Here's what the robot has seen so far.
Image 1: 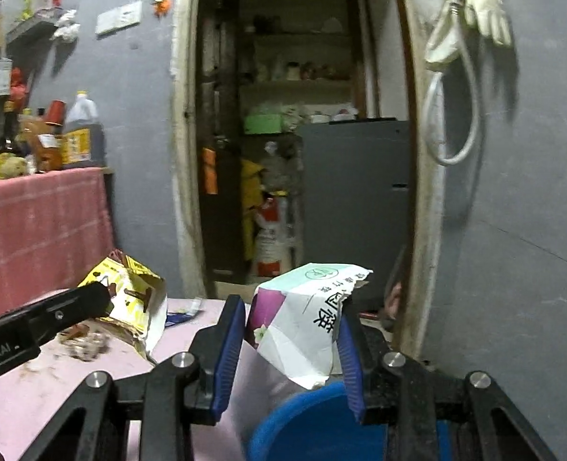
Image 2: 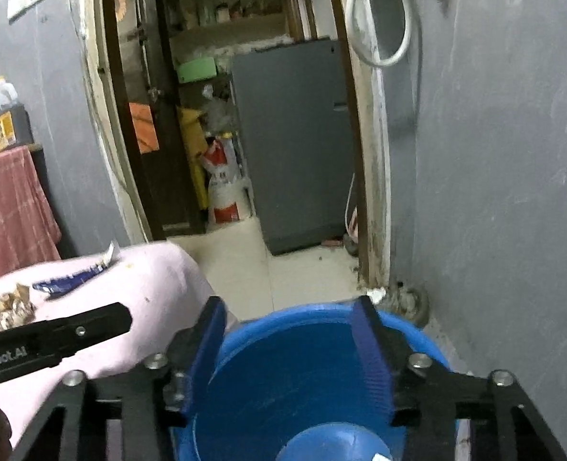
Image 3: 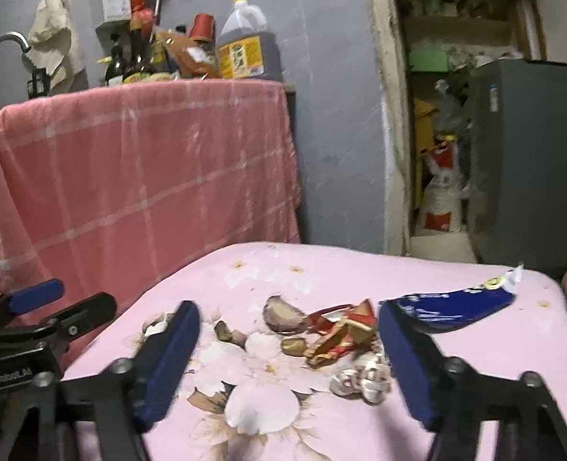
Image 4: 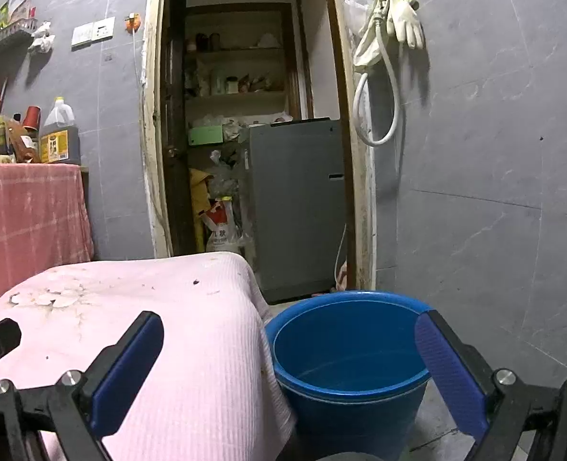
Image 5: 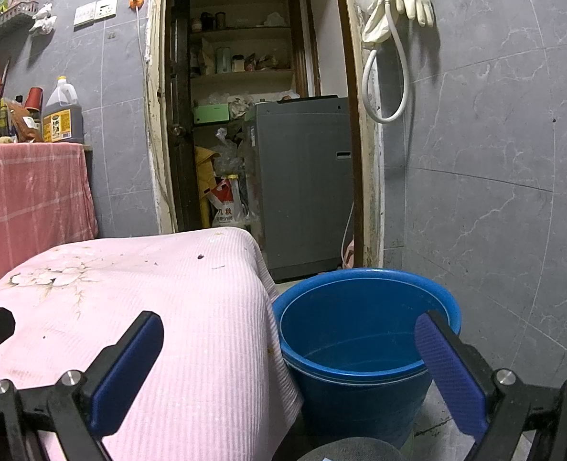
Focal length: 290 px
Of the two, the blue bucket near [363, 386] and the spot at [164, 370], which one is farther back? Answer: The blue bucket near [363, 386]
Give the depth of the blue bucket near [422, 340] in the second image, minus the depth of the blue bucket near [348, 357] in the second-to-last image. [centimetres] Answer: -25.6 cm
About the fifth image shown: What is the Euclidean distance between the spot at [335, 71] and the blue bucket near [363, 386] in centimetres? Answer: 168.8 cm
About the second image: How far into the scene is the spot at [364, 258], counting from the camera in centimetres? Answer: 97.2 cm
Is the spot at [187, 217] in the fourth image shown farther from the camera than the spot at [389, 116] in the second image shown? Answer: Yes
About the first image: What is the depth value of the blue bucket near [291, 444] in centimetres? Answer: 32.5 cm
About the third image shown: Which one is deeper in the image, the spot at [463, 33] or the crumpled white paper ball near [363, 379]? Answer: The spot at [463, 33]
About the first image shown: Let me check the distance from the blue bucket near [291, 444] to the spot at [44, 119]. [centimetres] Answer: 108.0 cm
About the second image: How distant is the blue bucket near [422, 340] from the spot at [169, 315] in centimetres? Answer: 27.0 cm
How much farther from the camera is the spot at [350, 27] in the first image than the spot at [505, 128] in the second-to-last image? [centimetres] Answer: 118.5 cm
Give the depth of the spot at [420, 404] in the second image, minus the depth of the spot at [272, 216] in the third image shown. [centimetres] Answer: -51.3 cm
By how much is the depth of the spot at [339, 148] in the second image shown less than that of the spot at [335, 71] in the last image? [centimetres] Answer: 42.0 cm
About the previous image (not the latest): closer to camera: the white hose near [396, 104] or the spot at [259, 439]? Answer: The spot at [259, 439]
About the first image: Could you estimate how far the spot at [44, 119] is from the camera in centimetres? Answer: 66.3 cm
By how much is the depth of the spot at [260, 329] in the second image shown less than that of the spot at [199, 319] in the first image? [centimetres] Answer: 6.3 cm
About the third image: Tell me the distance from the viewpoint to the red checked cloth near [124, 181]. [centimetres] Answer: 28.6 cm
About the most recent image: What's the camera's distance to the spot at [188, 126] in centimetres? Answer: 160.6 cm
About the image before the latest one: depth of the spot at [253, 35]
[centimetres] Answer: 193.8 cm
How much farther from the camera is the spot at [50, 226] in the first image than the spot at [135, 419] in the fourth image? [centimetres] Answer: 34.1 cm
